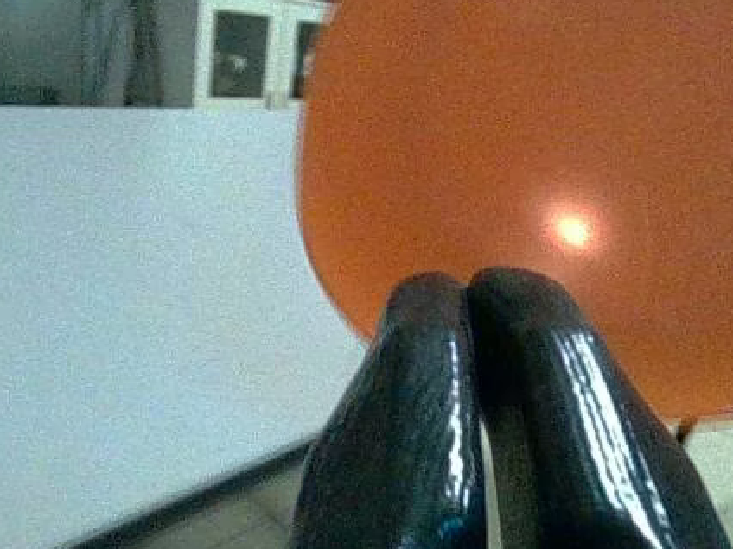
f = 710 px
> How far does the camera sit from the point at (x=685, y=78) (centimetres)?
19.6 cm
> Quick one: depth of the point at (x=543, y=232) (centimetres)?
19.5 cm
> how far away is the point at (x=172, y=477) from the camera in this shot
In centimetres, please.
30.3 cm
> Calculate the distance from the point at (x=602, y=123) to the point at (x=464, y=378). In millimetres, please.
150 mm
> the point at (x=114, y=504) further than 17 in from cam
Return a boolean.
false
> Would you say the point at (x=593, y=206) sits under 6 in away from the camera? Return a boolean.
false
